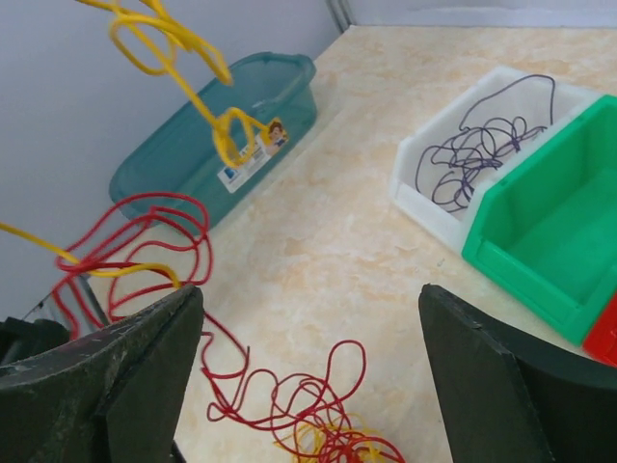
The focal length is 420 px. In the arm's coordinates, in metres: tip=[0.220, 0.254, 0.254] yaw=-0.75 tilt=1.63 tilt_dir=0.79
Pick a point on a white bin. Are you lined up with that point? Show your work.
White bin: pixel (509, 95)
Going straight down, the gripper lands: below the picture
Gap right in the picture ≈ 0.144 m
Gap up in the picture ≈ 0.306 m
Picture right, in the arm's axes = (cos(yaw), sin(yaw)) = (cos(-0.75), sin(-0.75)) = (0.732, -0.682)
Picture up, in the arm's axes = (-sin(yaw), cos(yaw)) = (0.682, 0.732)
Move = gap right × picture right + gap up × picture up = 0.144 × (0.732, -0.682) + 0.306 × (0.682, 0.732) = (0.314, 0.126) m
Target = tip + move = (0.220, 0.254) + (0.314, 0.126) = (0.534, 0.380) m
Length of the move = √(0.314² + 0.126²) = 0.338 m
Lined up (within 0.02 m)? 0.338 ≥ 0.02, so no
